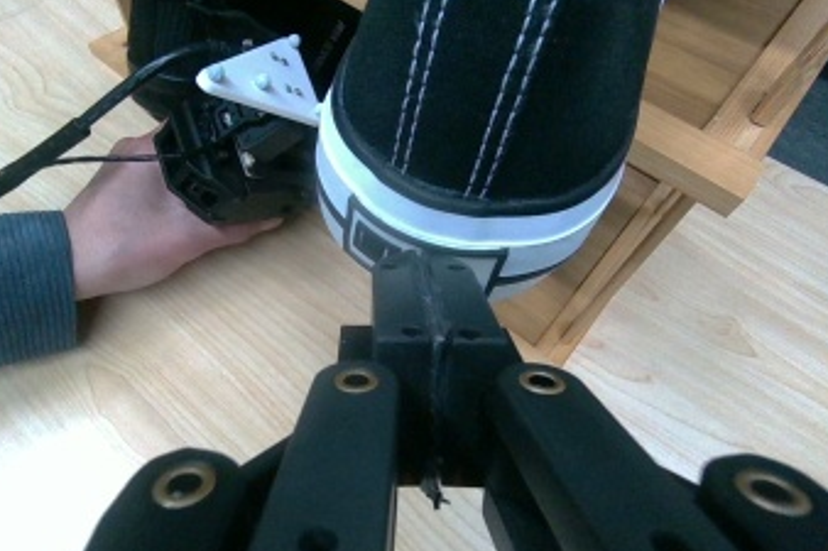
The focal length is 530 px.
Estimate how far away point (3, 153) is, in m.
0.407
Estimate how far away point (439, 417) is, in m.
0.083
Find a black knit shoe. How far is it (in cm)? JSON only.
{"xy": [481, 106], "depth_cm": 12.7}
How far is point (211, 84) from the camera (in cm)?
21.6
